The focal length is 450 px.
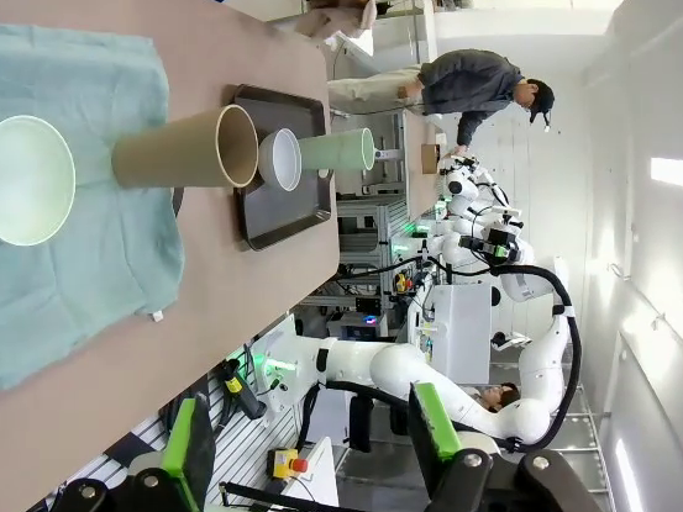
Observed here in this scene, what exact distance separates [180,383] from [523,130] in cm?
554.3

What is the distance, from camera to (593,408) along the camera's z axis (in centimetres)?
437.2

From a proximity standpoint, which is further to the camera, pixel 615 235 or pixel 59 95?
pixel 615 235

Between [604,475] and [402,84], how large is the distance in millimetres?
3820

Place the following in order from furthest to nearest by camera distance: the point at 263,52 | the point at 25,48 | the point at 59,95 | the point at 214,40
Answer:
1. the point at 263,52
2. the point at 214,40
3. the point at 59,95
4. the point at 25,48

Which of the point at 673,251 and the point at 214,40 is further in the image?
the point at 673,251

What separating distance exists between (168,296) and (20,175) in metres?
0.274

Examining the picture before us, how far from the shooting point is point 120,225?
0.492 metres

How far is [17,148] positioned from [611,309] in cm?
501.0

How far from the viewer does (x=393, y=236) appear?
261.6cm

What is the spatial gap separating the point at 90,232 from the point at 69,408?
0.200m

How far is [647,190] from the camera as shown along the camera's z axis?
3158 millimetres

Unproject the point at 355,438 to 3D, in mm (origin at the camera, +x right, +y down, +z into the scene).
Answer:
(82, 1127, 2612)

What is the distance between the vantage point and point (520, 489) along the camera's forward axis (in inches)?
3.66

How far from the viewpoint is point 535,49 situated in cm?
409.2

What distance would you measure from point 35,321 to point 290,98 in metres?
0.677

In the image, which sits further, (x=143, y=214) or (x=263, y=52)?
(x=263, y=52)

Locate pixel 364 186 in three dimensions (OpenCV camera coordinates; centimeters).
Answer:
(20.6, -60.8, 390.5)

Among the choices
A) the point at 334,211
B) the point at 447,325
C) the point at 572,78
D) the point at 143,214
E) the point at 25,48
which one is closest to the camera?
the point at 25,48

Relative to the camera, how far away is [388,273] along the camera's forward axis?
2570mm

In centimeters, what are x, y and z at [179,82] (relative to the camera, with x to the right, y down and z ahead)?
(-23.5, -25.3, 59.0)

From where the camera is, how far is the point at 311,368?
1.077 metres

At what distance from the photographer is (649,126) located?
9.811 ft
